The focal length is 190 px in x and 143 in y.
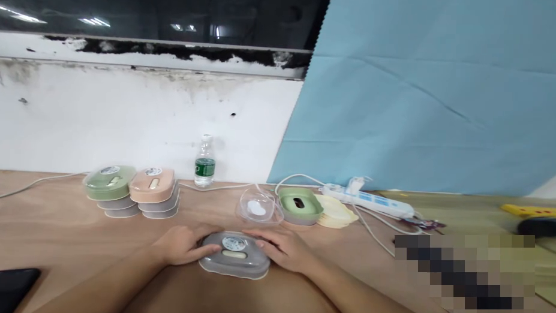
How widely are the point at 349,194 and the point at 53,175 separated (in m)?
0.969

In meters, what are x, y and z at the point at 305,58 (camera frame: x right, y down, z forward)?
(0.054, -0.314, 0.559)

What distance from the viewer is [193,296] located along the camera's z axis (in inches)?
9.76

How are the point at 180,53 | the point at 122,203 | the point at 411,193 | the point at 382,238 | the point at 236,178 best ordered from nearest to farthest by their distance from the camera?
the point at 122,203, the point at 180,53, the point at 382,238, the point at 236,178, the point at 411,193

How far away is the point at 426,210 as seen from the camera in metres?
0.750

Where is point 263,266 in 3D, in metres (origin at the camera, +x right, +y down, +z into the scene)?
(-0.020, 0.262, 0.325)

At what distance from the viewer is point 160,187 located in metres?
0.358

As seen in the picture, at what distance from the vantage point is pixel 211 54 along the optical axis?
1.580ft

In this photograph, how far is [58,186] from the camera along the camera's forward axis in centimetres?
39.0

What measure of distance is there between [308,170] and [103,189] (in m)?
0.624

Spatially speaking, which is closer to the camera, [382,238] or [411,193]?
[382,238]

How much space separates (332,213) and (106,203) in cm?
56.1

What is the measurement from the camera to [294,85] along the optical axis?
55.0 centimetres

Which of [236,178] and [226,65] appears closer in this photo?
[226,65]

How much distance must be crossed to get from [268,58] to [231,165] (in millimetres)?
387

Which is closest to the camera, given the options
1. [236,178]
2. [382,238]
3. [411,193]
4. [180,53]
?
[180,53]

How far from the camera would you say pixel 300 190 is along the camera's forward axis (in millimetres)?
585

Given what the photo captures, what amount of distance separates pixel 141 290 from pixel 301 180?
0.618m

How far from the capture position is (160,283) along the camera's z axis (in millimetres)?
247

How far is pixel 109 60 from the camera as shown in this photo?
0.410m

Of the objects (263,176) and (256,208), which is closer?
(256,208)

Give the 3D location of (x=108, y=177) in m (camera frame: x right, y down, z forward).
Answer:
(-0.391, 0.060, 0.351)

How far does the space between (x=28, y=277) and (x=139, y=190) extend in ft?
0.858
